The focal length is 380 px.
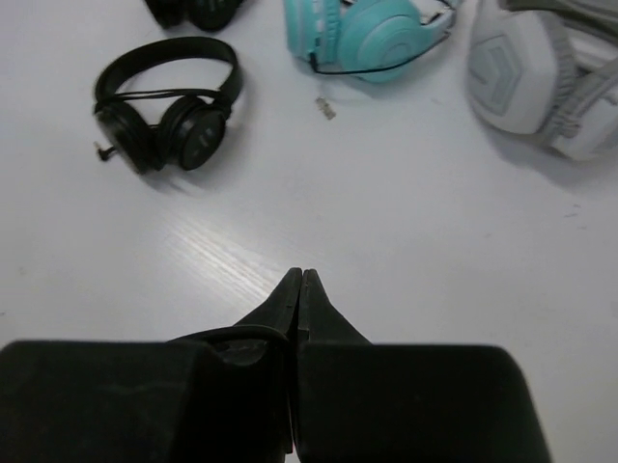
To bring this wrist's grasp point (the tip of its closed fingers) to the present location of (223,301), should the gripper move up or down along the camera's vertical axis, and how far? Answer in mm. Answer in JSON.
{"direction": "down", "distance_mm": 45}

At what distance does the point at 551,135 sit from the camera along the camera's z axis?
0.312 meters

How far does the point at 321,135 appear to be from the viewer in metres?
0.387

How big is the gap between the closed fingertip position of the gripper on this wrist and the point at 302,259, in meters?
0.196

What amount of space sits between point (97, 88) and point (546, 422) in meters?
0.501

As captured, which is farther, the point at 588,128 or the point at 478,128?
the point at 478,128

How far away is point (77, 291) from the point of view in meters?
0.347

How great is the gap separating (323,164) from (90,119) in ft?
0.864

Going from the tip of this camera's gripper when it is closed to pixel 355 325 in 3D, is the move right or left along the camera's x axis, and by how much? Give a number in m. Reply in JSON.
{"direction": "right", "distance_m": 0.038}

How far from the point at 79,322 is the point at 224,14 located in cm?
35.7

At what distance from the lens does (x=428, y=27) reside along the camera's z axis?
36.4cm

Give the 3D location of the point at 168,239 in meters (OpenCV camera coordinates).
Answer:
(-0.141, 0.010, 0.359)

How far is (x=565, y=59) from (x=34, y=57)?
55.5 cm

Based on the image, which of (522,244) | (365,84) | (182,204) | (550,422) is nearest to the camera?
(550,422)

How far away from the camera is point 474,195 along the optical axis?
356mm

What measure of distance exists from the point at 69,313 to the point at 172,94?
22.1 cm

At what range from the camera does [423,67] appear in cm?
40.9

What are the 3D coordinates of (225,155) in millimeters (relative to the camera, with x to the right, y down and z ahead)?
(-94, -74, 386)

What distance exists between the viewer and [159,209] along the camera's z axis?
0.370 m

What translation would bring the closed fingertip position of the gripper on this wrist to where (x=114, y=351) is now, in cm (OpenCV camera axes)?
(-1.2, -0.8, -11.6)

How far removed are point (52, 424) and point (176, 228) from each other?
0.352 m

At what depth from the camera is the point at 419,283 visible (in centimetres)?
33.2

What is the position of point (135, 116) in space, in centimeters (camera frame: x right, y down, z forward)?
(-16.3, -10.1, 33.6)

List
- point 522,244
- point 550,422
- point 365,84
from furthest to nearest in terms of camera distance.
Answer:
point 365,84
point 522,244
point 550,422

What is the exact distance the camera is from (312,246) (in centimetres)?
34.8

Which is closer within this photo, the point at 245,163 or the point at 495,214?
the point at 495,214

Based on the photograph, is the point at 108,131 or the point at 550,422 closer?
the point at 550,422
